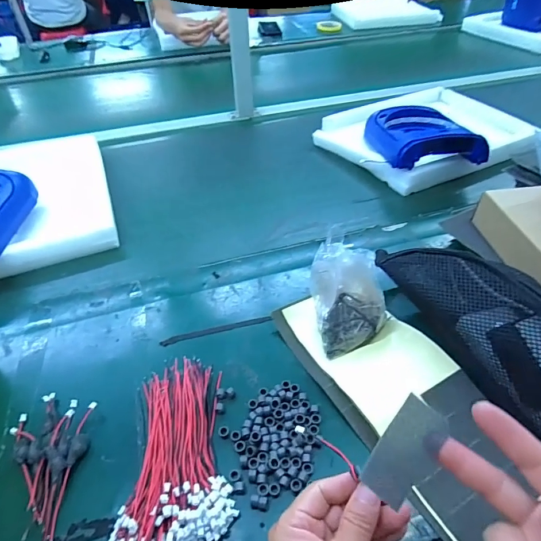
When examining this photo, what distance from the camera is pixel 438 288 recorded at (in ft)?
1.425

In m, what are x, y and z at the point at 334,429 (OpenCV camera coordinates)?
(0.064, 0.159, 0.379)

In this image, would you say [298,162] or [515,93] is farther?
[515,93]

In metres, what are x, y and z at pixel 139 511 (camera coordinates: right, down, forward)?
(-0.111, 0.204, 0.321)

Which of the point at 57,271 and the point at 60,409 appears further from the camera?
the point at 57,271

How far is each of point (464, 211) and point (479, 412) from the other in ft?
1.336

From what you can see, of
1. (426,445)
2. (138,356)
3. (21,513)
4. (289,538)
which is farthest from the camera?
(138,356)

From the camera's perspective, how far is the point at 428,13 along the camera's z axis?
134.0 cm

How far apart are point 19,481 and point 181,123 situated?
80.3 centimetres

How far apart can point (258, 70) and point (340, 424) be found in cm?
128.9

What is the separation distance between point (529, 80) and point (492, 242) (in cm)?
83.9

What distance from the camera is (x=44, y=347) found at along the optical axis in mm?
471

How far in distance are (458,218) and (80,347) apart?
1.789ft

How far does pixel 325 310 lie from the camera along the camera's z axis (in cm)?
43.9

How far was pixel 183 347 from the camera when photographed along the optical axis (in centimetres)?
46.5

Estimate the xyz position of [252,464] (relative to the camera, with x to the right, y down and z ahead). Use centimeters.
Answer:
(-1.7, 18.2, 35.7)

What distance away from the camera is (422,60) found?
1.380 metres

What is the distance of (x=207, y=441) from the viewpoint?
1.218ft

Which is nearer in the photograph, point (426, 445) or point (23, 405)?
point (426, 445)

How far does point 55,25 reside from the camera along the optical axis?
2014 mm

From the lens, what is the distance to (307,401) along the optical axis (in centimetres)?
40.0

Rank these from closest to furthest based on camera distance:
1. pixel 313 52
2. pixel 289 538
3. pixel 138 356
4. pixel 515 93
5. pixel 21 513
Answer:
pixel 289 538 < pixel 21 513 < pixel 138 356 < pixel 515 93 < pixel 313 52

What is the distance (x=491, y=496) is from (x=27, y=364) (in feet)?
1.565
